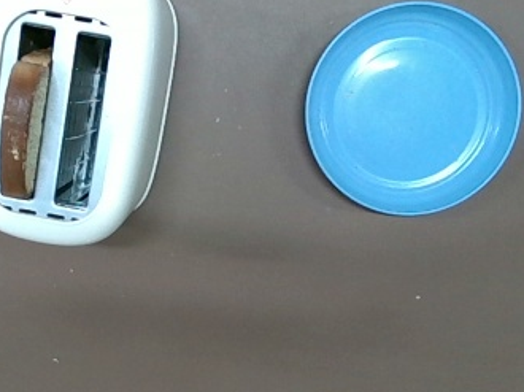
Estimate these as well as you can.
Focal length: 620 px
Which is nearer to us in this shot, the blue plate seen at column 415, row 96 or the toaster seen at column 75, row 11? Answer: The toaster
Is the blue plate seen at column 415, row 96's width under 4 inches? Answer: No
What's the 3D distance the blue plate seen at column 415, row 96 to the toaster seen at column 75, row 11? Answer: 13.2 inches
